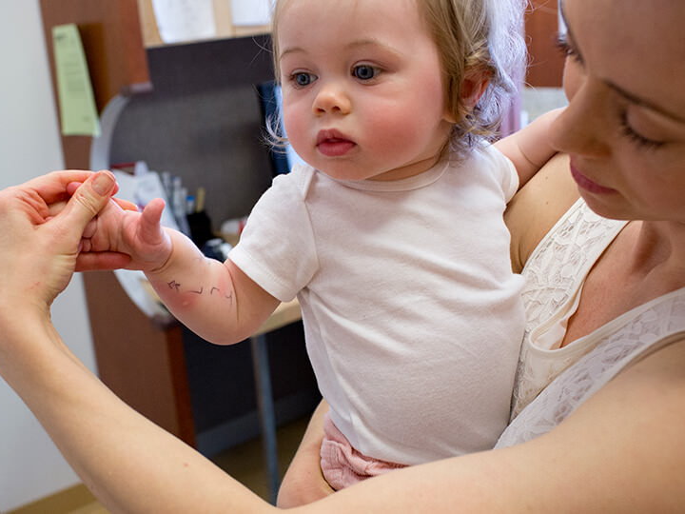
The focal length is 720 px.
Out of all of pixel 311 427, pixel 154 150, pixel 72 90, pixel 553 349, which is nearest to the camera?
pixel 553 349

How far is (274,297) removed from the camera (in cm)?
97

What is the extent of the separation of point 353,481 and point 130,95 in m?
1.42

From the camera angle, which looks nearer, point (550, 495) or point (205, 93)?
point (550, 495)

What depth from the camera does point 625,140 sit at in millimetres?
638

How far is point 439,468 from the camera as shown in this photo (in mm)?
660

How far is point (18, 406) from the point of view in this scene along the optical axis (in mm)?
2587

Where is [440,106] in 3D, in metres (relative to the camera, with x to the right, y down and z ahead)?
(0.13, -0.20, 0.93)

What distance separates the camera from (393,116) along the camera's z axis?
0.88m

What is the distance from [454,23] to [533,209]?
32 cm

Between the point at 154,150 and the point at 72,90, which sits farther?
the point at 154,150

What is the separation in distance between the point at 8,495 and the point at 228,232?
1.26 metres

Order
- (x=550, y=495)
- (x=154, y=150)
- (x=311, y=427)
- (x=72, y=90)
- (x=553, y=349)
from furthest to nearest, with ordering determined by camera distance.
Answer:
(x=154, y=150) > (x=72, y=90) > (x=311, y=427) > (x=553, y=349) > (x=550, y=495)

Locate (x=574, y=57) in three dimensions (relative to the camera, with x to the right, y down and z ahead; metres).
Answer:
(0.22, -0.19, 0.69)

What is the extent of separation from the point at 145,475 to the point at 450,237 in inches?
19.7

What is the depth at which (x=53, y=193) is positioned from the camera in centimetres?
86

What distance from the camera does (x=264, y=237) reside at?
3.03 feet

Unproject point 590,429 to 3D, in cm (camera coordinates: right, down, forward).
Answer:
(22, 15, 64)

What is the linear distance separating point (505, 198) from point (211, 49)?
6.68ft

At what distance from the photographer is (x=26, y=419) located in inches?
103

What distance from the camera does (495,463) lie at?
2.13 ft

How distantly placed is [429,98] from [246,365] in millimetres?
2439

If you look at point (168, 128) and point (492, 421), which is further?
point (168, 128)
